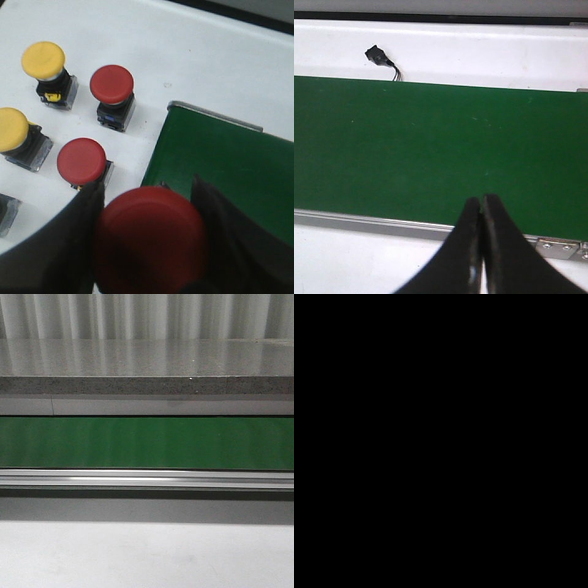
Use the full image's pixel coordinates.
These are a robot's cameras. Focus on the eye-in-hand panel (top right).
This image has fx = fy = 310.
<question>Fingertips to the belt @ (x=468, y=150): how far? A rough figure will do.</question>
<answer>Close to 18 centimeters.</answer>
